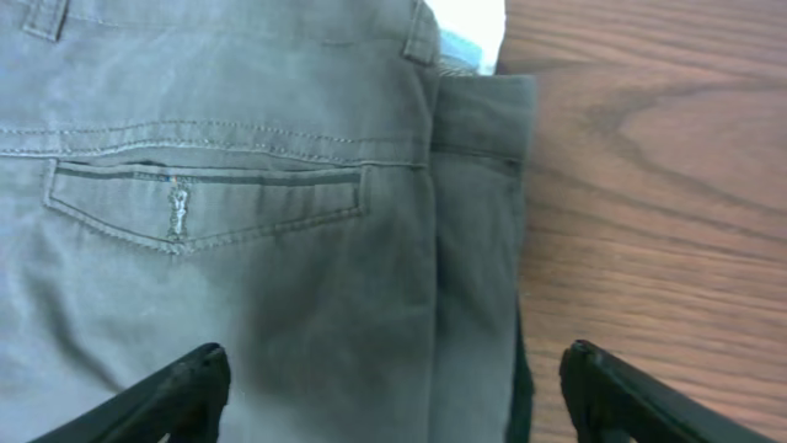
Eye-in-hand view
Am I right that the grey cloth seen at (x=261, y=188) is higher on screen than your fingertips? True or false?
True.
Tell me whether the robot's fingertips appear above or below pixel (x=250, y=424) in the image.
Above.
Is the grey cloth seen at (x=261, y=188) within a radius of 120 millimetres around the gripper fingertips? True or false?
True.
